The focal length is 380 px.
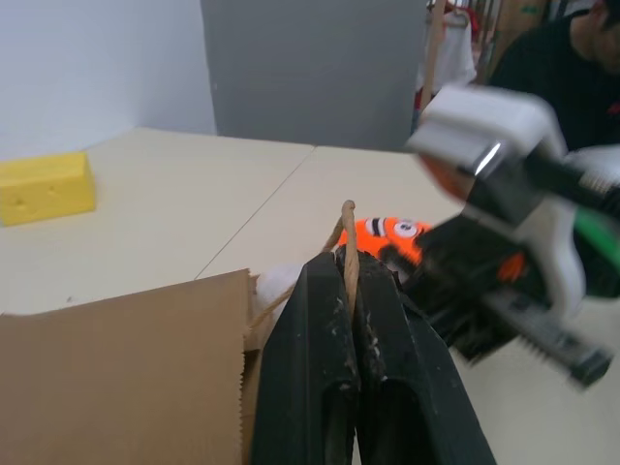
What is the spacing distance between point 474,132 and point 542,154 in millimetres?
22

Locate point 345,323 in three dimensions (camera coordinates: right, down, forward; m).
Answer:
(0.006, 0.015, 0.064)

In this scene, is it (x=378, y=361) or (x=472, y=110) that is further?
(x=472, y=110)

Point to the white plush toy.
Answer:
(276, 282)

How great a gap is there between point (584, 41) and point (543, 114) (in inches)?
39.76

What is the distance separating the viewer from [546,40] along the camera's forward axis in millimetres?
933

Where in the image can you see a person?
(551, 68)

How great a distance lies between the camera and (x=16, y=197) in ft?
1.50

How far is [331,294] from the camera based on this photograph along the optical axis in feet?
0.23

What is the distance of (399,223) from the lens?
1.163 ft

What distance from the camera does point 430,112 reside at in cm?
13.3

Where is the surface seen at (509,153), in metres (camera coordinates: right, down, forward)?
(0.060, -0.024, 0.115)

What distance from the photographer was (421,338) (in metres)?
0.06

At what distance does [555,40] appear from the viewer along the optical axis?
0.92m

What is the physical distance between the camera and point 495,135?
0.12 metres

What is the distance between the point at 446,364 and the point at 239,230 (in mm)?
428

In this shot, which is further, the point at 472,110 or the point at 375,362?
the point at 472,110
